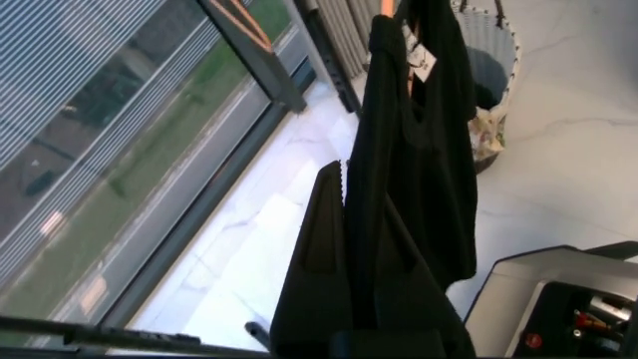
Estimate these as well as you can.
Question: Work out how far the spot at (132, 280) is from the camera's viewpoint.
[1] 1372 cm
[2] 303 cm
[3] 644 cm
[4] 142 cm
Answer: 4

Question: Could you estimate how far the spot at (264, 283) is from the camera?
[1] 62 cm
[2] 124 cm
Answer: 2

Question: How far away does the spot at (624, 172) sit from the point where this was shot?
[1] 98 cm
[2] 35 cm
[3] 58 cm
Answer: 1

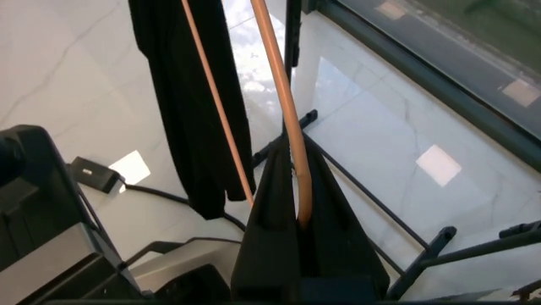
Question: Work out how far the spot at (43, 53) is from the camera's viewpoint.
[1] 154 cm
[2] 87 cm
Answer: 1

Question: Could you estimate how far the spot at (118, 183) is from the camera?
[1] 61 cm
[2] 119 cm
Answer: 2

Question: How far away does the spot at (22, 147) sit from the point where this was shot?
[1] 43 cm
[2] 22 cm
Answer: 1

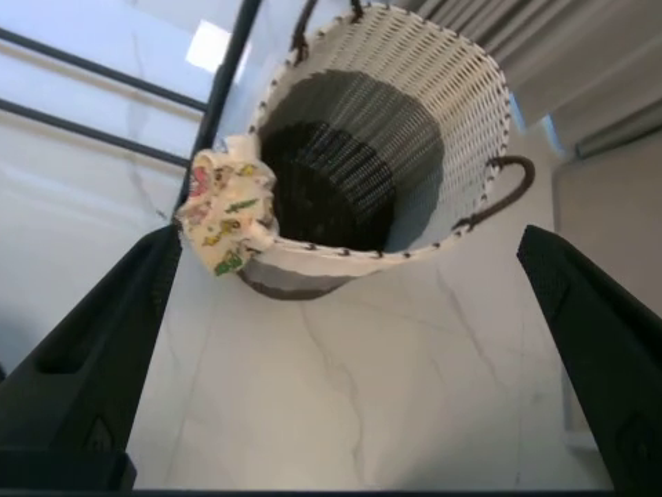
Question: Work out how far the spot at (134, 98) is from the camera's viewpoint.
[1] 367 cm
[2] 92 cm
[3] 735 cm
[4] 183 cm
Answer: 2

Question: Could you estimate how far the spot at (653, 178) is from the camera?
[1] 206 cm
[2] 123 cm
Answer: 2

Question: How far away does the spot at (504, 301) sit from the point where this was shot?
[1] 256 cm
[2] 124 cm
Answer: 2

